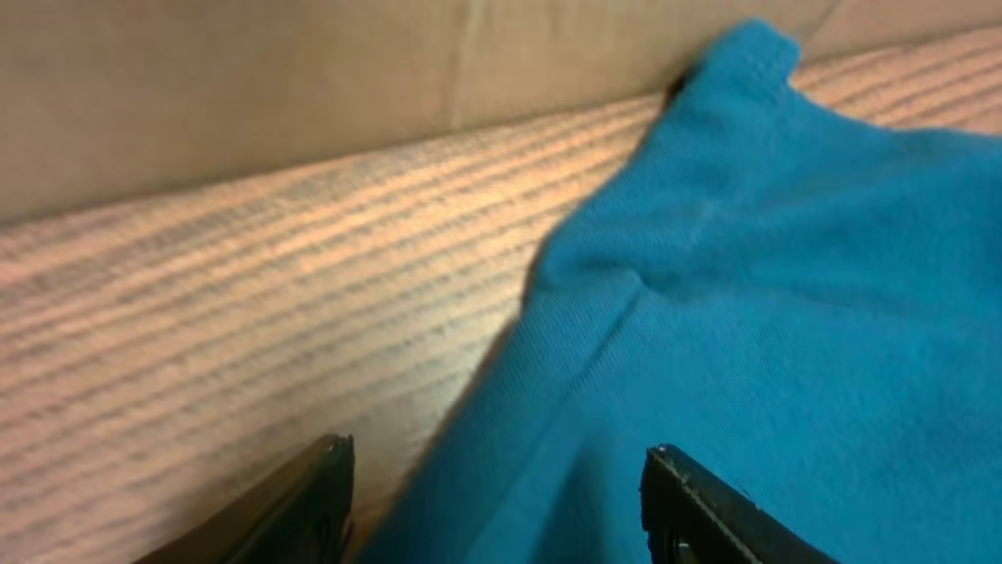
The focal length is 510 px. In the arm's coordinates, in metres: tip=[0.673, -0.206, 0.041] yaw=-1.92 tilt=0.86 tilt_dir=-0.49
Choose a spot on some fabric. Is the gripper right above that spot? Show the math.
Fabric: at (760, 326)
Spot straight below the gripper: (482, 468)
Error right in the image ≈ 0.076 m
Error up in the image ≈ 0.038 m
Image right, in the arm's axes = (cos(yaw), sin(yaw)) = (cos(-1.92), sin(-1.92)) = (-0.342, -0.940)
Image up, in the arm's axes = (-sin(yaw), cos(yaw)) = (0.940, -0.342)
Move = error right × image right + error up × image up = 0.076 × (-0.342, -0.940) + 0.038 × (0.940, -0.342) = (0.010, -0.084) m
New position = tip + move = (0.673, -0.206) + (0.010, -0.084) = (0.683, -0.290) m
Distance to move = √(0.010² + (-0.084)²) = 0.085 m
Lined up (within 0.02 m)? 0.085 ≥ 0.02, so no
